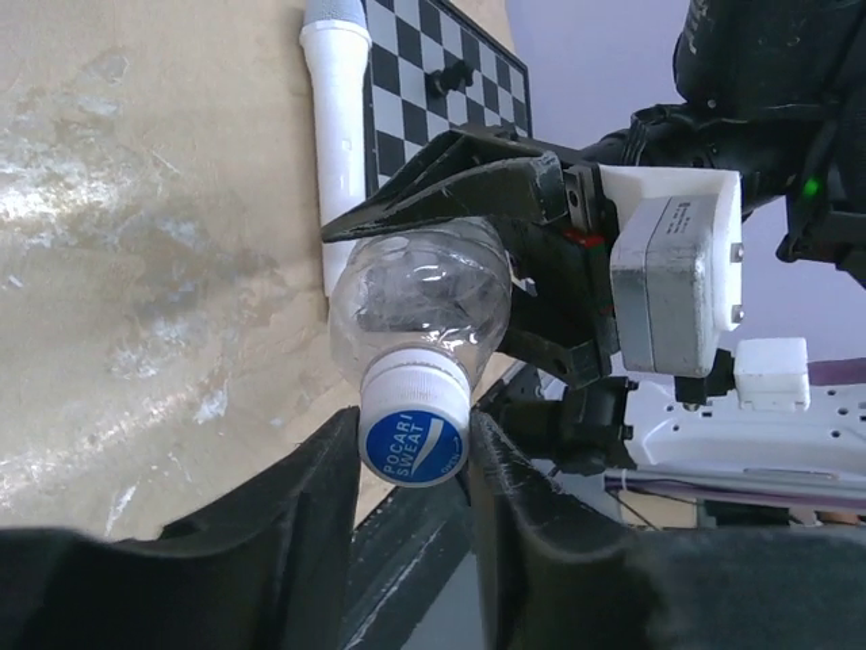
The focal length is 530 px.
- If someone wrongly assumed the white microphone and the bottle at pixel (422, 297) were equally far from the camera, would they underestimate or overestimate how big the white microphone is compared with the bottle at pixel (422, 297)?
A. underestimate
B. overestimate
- A.
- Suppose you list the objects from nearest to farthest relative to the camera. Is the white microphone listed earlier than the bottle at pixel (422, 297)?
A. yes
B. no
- B.
